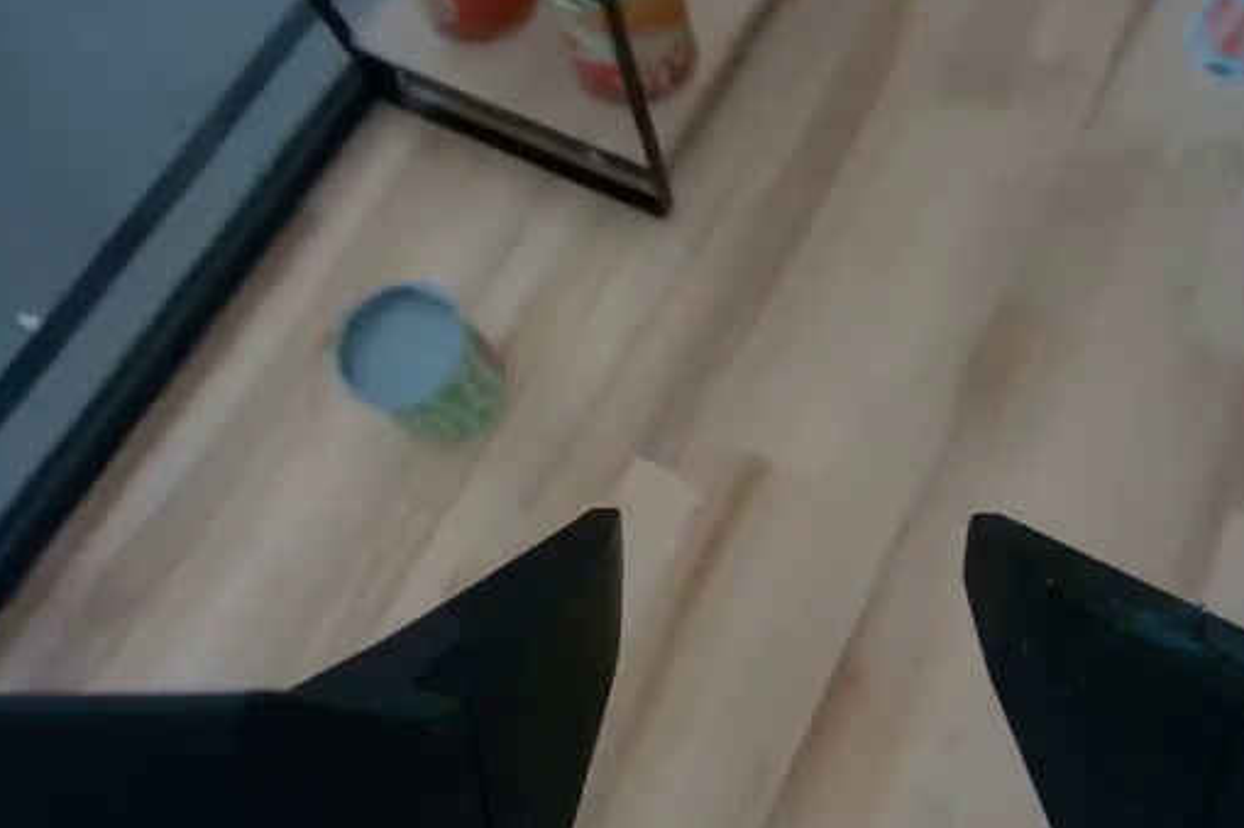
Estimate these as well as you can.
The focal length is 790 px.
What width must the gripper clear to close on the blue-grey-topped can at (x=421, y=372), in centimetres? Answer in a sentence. The breadth of the blue-grey-topped can at (x=421, y=372) is about 5.8 cm.
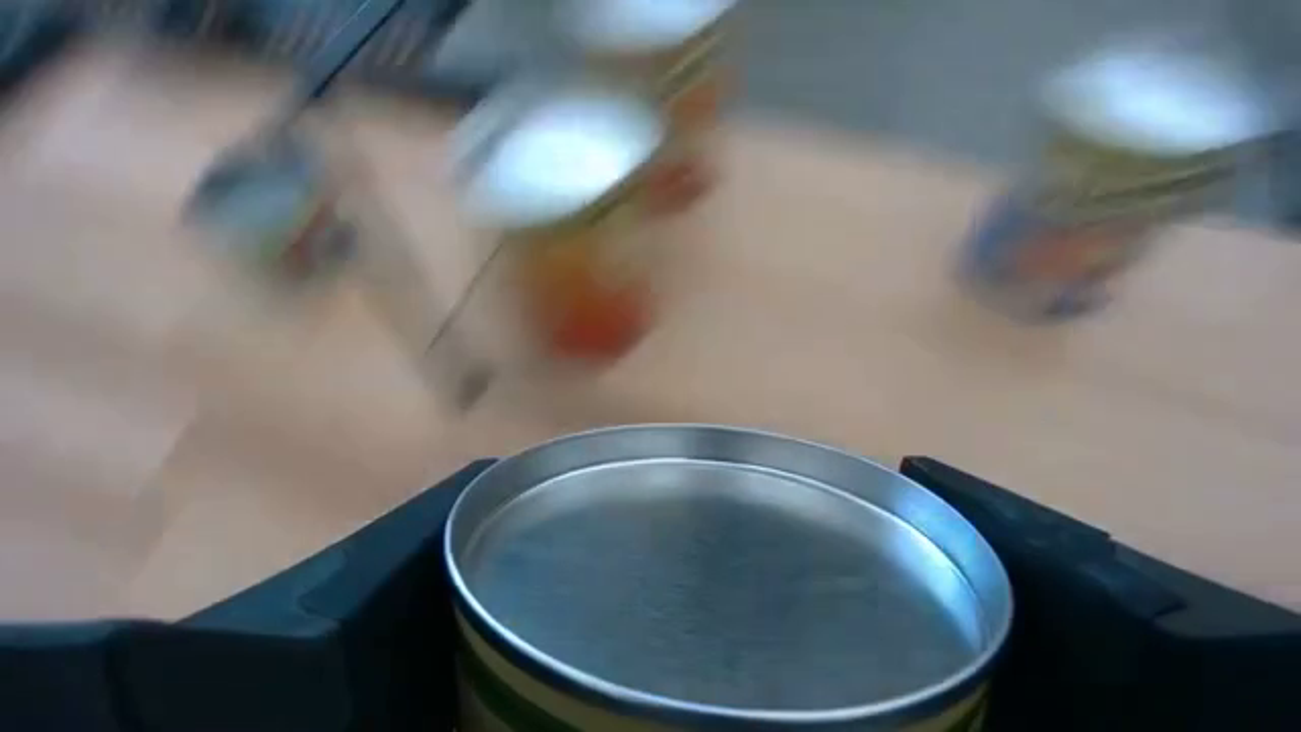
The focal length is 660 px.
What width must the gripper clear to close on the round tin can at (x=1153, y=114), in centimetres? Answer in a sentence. The breadth of the round tin can at (x=1153, y=114) is about 6.4 cm.
